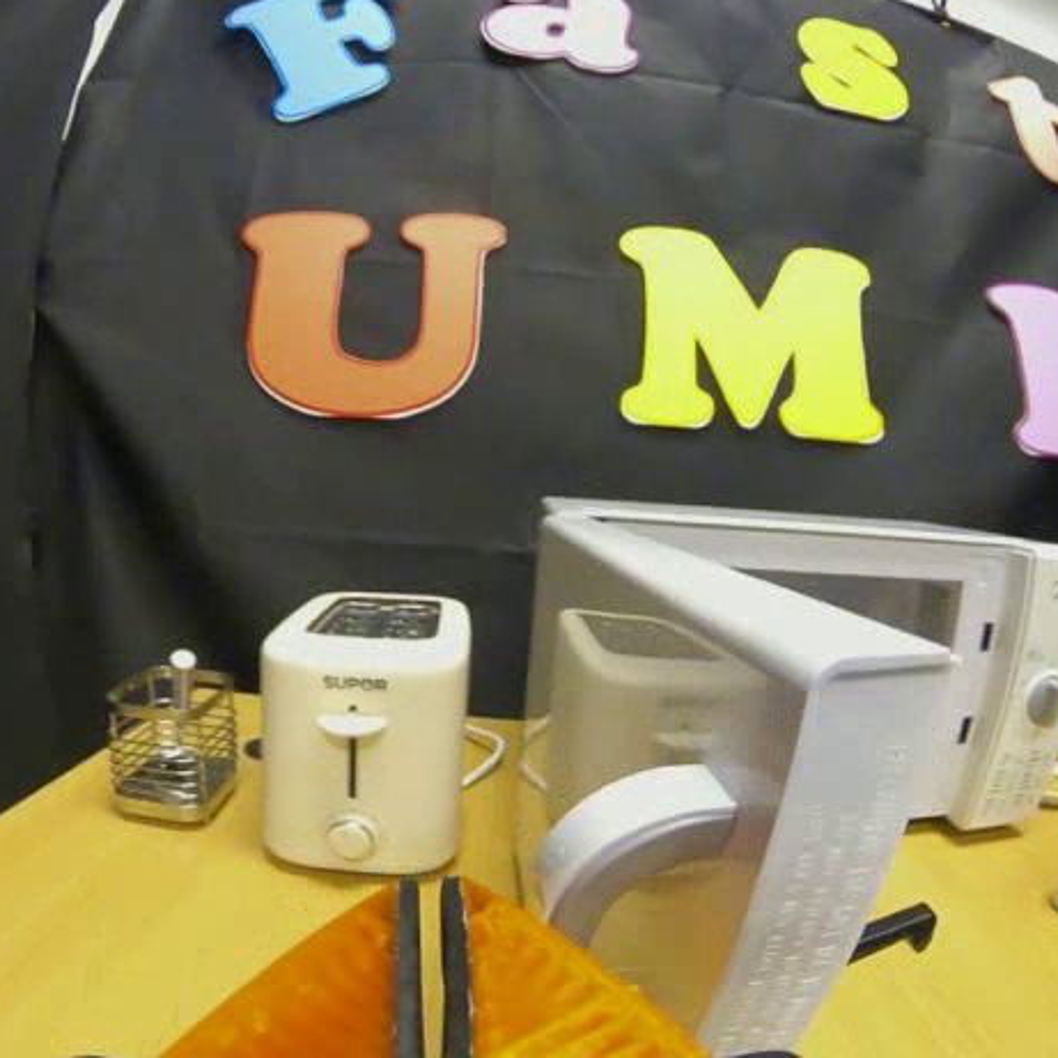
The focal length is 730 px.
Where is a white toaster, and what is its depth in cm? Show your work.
Pixel: (368, 657)
Endpoints: (263, 730), (465, 735)
Size in pixels = √((465 - 263)² + (735 - 730)²) = 202 px
True size ≈ 11.1 cm
Distance from the camera = focal length · true size / size in pixels = 730 · 11.1 / 202 = 40.1 cm
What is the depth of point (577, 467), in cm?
80.1
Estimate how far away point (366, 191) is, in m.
0.779
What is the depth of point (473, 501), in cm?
80.7
